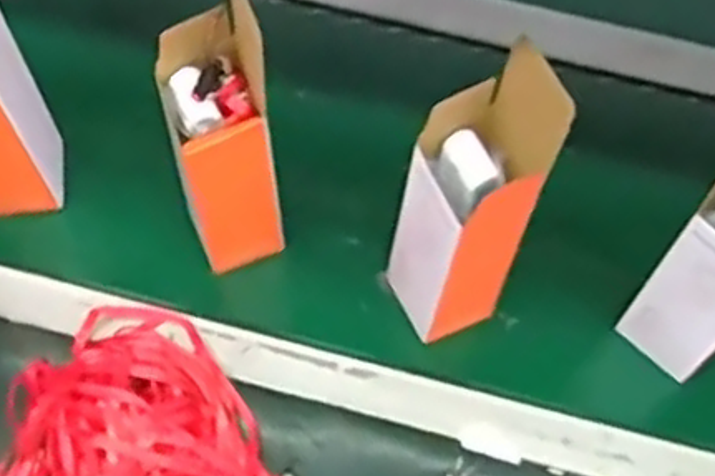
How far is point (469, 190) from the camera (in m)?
0.61
